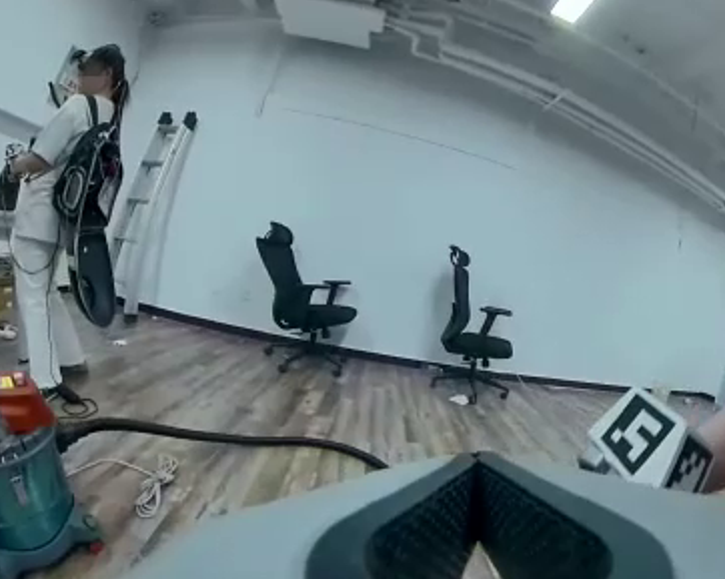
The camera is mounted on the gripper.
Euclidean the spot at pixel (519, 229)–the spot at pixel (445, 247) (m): 0.8
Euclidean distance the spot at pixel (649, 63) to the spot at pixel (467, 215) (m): 2.8
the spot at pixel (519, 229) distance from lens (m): 2.7
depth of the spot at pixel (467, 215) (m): 2.7
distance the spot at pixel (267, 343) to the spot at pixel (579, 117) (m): 3.6
